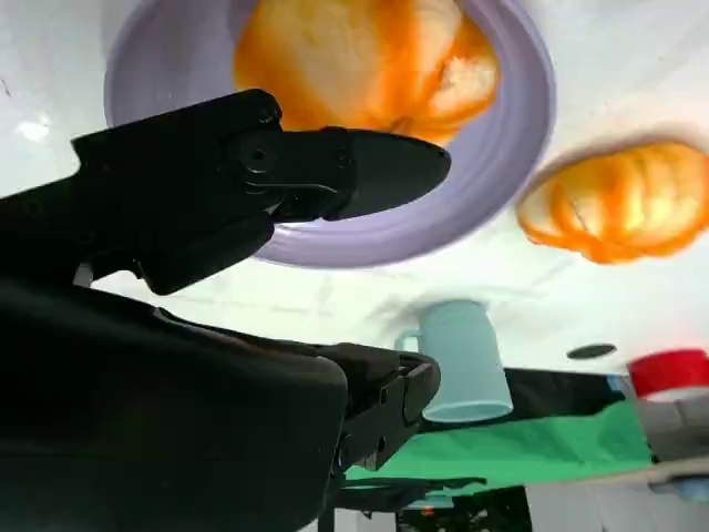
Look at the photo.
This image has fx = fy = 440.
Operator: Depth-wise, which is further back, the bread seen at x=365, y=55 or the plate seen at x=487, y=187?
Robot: the plate
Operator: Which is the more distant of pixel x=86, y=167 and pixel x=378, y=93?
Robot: Pixel x=378, y=93 is further away.
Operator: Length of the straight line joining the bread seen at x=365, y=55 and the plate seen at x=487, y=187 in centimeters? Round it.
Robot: Somewhere around 12 centimetres.
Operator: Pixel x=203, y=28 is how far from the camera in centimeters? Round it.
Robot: Depth: 17 centimetres.
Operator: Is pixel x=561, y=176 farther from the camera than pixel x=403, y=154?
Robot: yes
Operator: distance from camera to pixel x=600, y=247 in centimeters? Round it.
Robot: Its depth is about 27 centimetres.
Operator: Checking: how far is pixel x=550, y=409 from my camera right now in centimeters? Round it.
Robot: 80 centimetres from the camera.
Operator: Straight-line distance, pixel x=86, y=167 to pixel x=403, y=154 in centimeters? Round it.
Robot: About 6 centimetres, straight-line.
